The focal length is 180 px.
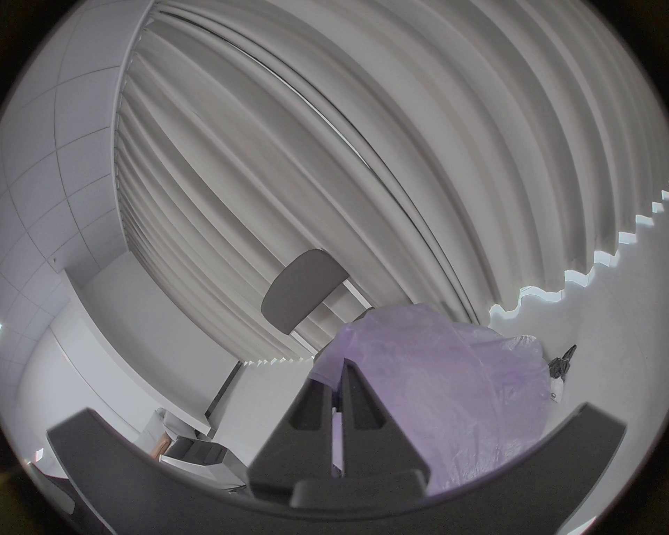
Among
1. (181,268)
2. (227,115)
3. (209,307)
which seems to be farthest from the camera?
(209,307)

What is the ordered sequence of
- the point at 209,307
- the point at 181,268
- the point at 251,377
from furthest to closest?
the point at 251,377
the point at 209,307
the point at 181,268

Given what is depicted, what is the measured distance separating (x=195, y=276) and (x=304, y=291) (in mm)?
1344

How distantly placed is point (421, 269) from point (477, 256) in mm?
245

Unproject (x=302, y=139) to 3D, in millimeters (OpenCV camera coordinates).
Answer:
(-107, -436, 528)

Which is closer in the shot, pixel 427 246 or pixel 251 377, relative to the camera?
pixel 427 246

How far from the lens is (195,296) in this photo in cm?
163.5

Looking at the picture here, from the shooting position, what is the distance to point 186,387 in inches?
75.62

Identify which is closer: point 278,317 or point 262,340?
point 278,317

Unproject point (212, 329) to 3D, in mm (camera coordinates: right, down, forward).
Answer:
(-1738, 879, 2192)

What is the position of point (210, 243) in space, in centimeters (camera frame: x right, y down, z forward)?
(-76.4, -15.1, 98.3)

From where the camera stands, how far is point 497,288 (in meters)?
0.598

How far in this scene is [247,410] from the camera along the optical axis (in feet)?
5.106

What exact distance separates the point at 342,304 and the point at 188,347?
9.428 ft

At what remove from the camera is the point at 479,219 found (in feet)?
1.559

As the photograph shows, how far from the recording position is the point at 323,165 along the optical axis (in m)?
0.561

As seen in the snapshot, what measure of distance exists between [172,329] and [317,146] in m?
3.283

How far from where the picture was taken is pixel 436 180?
0.495 m

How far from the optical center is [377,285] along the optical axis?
0.828 m

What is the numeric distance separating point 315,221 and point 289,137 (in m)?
0.326

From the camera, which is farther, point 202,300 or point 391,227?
point 202,300

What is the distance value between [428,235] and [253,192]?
0.773 metres

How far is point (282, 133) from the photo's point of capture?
50.5 centimetres
